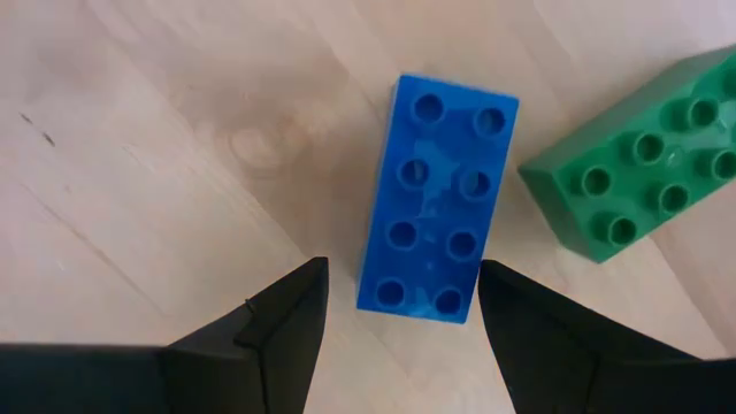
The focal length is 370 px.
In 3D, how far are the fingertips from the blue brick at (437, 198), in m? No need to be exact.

0.03 m

